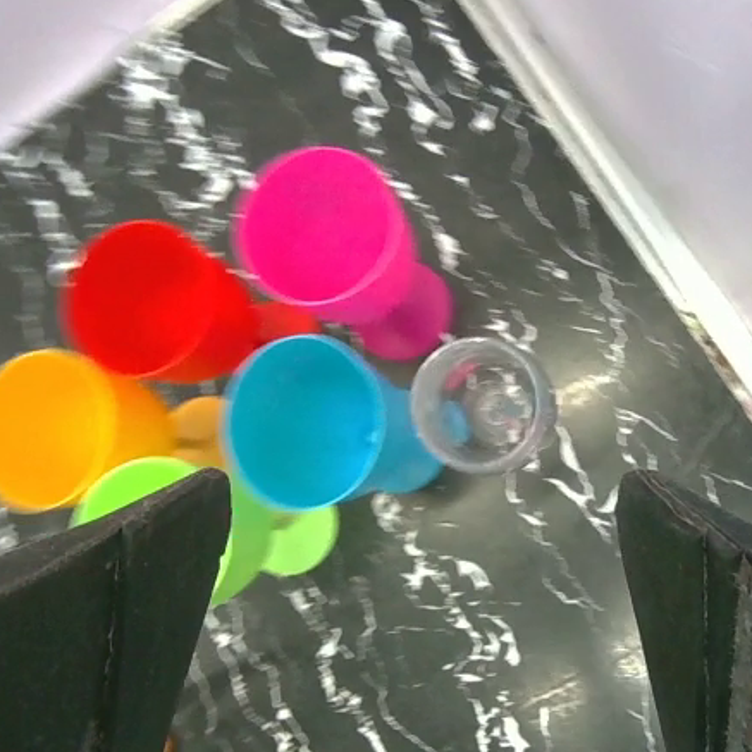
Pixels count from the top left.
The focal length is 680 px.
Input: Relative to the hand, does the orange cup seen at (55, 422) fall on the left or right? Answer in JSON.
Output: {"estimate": "left"}
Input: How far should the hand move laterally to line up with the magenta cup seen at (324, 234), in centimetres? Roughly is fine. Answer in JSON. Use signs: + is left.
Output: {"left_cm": 6}
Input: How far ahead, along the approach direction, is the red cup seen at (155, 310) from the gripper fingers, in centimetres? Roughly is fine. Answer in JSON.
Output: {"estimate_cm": 20}
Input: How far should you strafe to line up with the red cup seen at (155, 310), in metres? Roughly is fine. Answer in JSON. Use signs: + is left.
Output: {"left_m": 0.16}
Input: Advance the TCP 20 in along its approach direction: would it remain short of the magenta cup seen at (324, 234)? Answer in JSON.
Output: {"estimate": false}
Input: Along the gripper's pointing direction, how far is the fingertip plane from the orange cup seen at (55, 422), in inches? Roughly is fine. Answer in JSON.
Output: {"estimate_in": 6}
